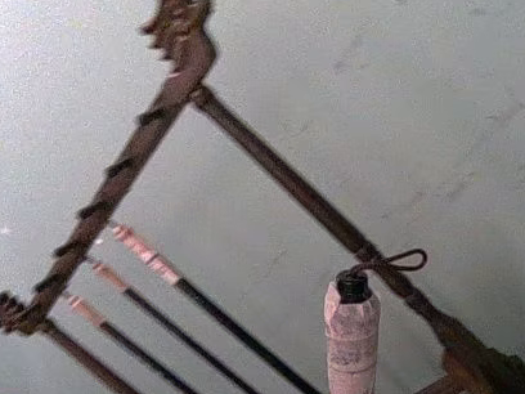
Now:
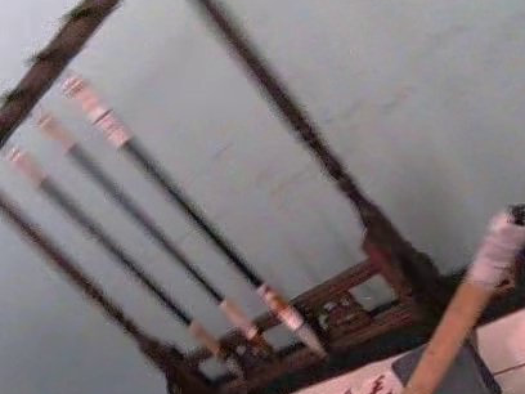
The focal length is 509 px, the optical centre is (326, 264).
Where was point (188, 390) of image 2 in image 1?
out of view
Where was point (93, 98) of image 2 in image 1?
[140, 244]
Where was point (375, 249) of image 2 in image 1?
[456, 366]
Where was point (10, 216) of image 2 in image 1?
[76, 357]
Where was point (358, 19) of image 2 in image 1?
[405, 112]
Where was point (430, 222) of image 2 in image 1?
[513, 307]
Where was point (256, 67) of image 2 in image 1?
[303, 195]
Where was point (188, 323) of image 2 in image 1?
out of view
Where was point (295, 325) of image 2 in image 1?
out of view
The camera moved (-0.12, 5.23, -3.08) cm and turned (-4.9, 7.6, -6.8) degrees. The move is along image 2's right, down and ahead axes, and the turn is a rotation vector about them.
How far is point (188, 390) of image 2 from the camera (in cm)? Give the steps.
Same point in image 1: out of view, so can't triangulate
Depth: about 46.7 cm
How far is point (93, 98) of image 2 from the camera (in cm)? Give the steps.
Same point in image 1: (140, 244)
Lens distortion: small
With the camera's turn undone = (140, 244) rotated by (4.9, -7.6, 6.8) degrees = (64, 170)
Shift in y = 170 - 98 = 72 px
Pixels from centre = 170 - 264 = -94 px
Depth = (focal length * move down - pixels from centre * move ahead) / shift = (509 * 5.23 - (-94) * (-3.08)) / 72 = (2662.07 - 289.52) / 72 = 2372.55 / 72 = 33.0 cm
